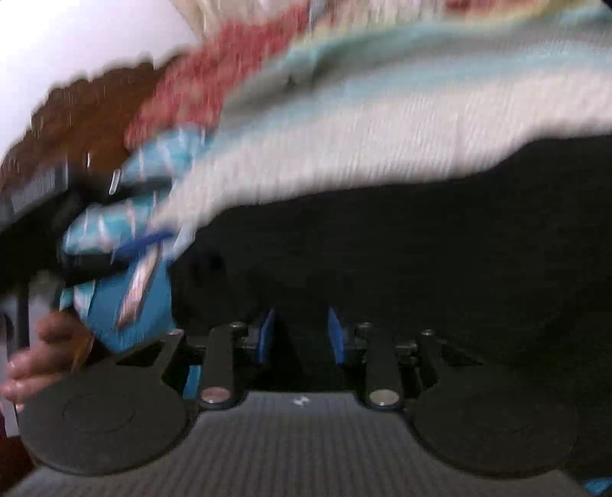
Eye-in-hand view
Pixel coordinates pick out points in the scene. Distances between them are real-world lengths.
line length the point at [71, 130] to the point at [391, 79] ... 109.1 cm
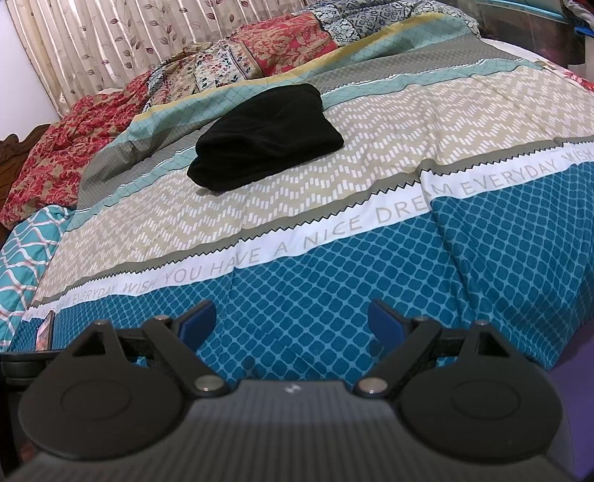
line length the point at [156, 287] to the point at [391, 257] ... 24.4 cm
